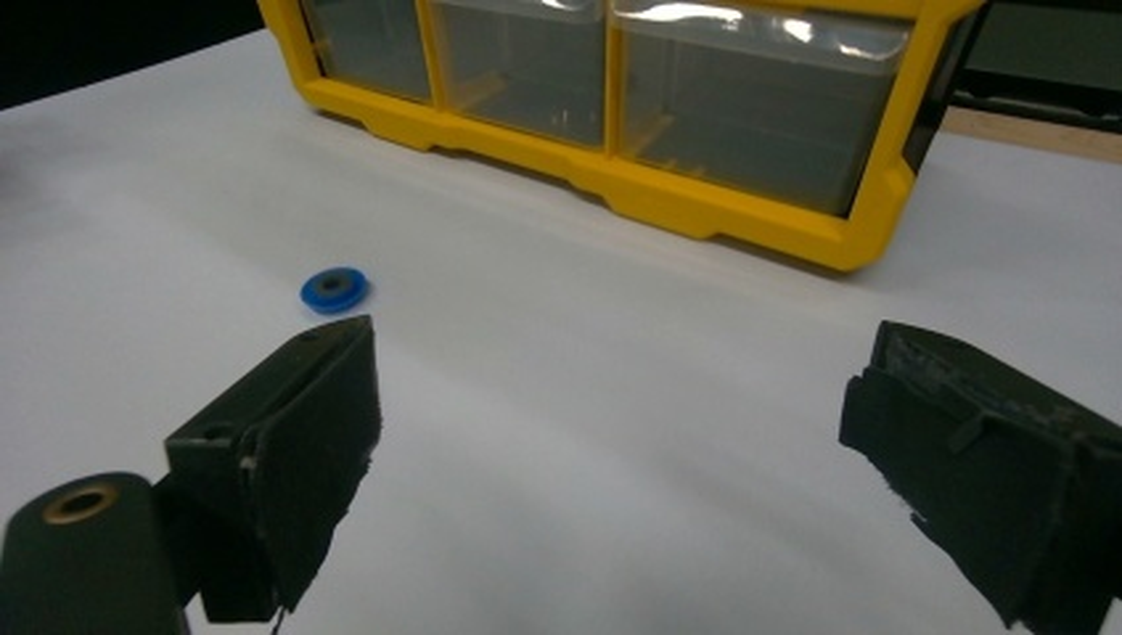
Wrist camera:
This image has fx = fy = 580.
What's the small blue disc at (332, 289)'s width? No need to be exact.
28 millimetres
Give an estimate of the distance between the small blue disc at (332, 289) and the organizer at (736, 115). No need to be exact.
199 millimetres
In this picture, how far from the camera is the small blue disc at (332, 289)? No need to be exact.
266 millimetres
